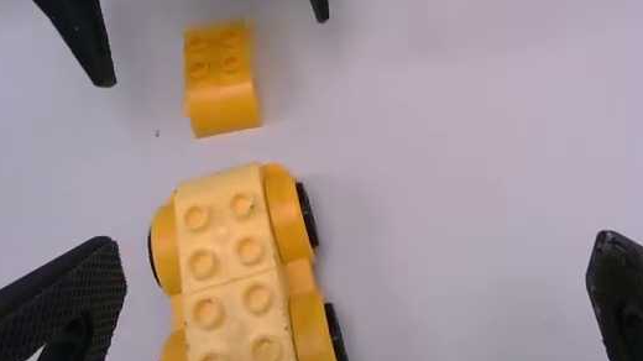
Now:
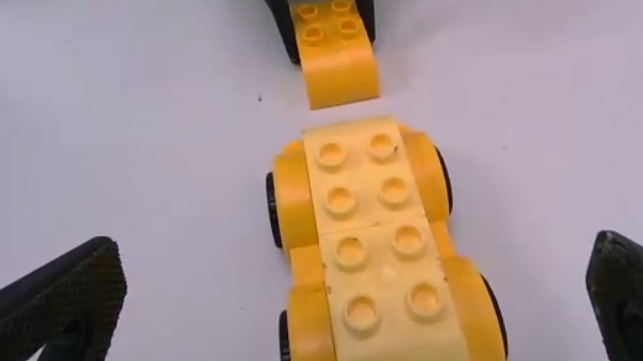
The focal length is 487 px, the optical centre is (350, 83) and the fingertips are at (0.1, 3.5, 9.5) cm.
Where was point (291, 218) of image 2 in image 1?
[166, 271]
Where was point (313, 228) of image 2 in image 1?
[180, 286]
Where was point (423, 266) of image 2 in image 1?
[267, 319]
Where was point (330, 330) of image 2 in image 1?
out of view
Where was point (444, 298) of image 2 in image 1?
[283, 347]
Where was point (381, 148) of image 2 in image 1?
[241, 205]
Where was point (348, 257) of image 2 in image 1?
[203, 317]
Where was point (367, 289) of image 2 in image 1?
[218, 346]
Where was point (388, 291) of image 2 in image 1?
[235, 346]
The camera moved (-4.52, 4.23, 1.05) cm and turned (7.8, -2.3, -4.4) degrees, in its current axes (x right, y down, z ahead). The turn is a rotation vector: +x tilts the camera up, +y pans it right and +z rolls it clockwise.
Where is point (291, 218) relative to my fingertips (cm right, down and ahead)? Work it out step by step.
Same point in image 1: (166, 271)
Lens distortion: small
Corrected for the turn = (166, 271) rotated by (-7.8, 2.3, 4.4) degrees = (160, 333)
Parallax in x = 160 - 291 = -131 px
Pixels from centre = 160 - 350 = -190 px
Depth = (focal length * move right - pixels from centre * move ahead) / parallax = (487 * (-4.52) - (-190) * 1.05) / (-131) = (-2201.24 - (-199.5)) / (-131) = -2001.74 / (-131) = 15.3 cm
Right of the camera = (x - centre x) * depth / focal length = (291 - 350) * 15.3 / 487 = -1.9 cm
Down from the camera = (y - centre y) * depth / focal length = (218 - 83) * 15.3 / 487 = 4.2 cm
From the fingertips = (right, down, depth) - fingertips = (-1.9, 4.2, 15.3) - (0.1, 3.5, 9.5) = (-2.0, 0.7, 5.8) cm
Between the fingers? no
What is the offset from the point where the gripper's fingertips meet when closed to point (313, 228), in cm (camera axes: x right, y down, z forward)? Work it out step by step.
Same point in image 1: (180, 286)
Lens distortion: small
Corrected for the turn = (180, 286) rotated by (-7.8, 2.3, 4.4) degrees = (173, 351)
Parallax in x = 173 - 313 = -140 px
Pixels from centre = 173 - 350 = -177 px
Depth = (focal length * move right - pixels from centre * move ahead) / parallax = (487 * (-4.52) - (-177) * 1.05) / (-140) = (-2201.24 - (-185.85)) / (-140) = -2015.39 / (-140) = 14.4 cm
Right of the camera = (x - centre x) * depth / focal length = (313 - 350) * 14.4 / 487 = -1.1 cm
Down from the camera = (y - centre y) * depth / focal length = (228 - 83) * 14.4 / 487 = 4.3 cm
From the fingertips = (right, down, depth) - fingertips = (-1.1, 4.3, 14.4) - (0.1, 3.5, 9.5) = (-1.2, 0.8, 4.9) cm
Between the fingers? no
